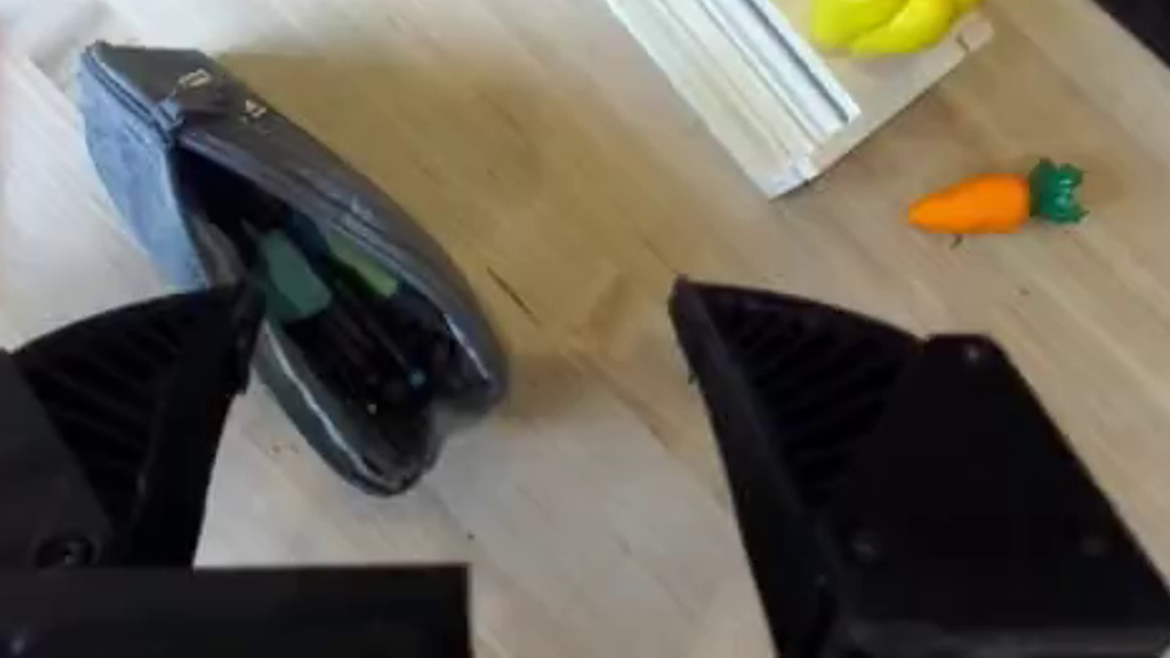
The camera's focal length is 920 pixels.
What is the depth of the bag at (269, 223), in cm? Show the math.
Physical size ≈ 22.4 cm
Edges: (118, 49), (447, 429)
Size in the image = √((447 - 118)² + (429 - 49)²) = 503 px
Distance from the camera = focal length · physical size / size in the image = 920 · 22.4 / 503 = 41.0 cm
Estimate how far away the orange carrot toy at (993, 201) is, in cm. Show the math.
Physical size ≈ 7.6 cm
Edges: (908, 214), (1075, 189)
Size in the image = √((1075 - 908)² + (214 - 189)²) = 169 px
Distance from the camera = focal length · physical size / size in the image = 920 · 7.6 / 169 = 41.4 cm
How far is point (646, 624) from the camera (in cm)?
42.5
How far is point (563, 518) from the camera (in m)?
0.43
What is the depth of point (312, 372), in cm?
39.3
